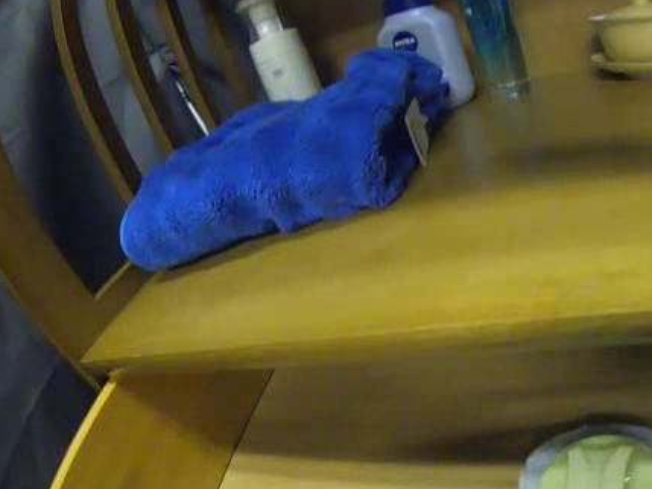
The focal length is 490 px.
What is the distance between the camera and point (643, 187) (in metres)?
0.14

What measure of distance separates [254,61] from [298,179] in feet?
0.86

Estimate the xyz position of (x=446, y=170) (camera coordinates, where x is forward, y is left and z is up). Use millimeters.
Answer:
(232, -56, 41)

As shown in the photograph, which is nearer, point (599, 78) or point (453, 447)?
point (453, 447)

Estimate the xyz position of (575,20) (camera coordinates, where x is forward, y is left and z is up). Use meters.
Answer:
(0.350, -0.183, 0.239)

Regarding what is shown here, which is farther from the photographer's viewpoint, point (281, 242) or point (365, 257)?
point (281, 242)

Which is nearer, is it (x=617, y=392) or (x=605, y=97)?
(x=617, y=392)

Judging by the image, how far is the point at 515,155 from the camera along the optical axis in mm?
216

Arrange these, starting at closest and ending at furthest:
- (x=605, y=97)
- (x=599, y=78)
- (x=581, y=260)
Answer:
(x=581, y=260) < (x=605, y=97) < (x=599, y=78)

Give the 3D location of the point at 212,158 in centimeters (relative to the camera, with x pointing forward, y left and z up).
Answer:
(25.6, 6.5, 5.3)

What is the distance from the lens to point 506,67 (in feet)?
1.15

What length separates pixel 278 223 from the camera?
245mm

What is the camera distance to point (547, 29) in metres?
0.37

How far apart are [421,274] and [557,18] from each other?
0.35 metres

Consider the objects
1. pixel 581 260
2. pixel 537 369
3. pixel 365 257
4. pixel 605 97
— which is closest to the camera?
pixel 581 260

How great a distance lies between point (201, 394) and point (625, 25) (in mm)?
402

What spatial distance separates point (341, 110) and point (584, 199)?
0.13 m

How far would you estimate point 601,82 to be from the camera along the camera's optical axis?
30.6 cm

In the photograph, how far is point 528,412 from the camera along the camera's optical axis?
19.7 cm

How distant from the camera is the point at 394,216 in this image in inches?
8.15

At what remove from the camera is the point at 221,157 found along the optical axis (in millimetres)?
252

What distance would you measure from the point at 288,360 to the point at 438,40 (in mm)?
315

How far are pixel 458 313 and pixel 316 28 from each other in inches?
17.48
